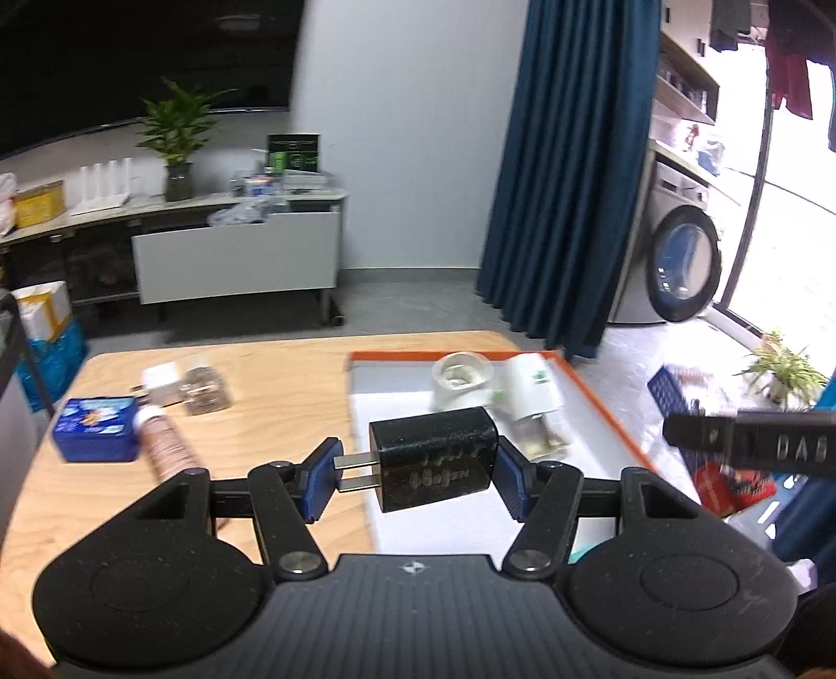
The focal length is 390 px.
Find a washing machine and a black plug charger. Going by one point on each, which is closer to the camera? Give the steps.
Washing machine: pixel (680, 261), depth ≈ 142.6 cm
Black plug charger: pixel (434, 457), depth ≈ 12.5 cm
Compare the depths: 12.5 < 142.6
Closer: black plug charger
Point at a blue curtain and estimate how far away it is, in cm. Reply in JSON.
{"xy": [565, 183], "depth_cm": 115.0}
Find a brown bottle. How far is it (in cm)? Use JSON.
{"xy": [167, 444], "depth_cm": 25.3}
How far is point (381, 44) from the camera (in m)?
1.109
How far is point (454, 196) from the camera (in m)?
1.574
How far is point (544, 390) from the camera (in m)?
0.329
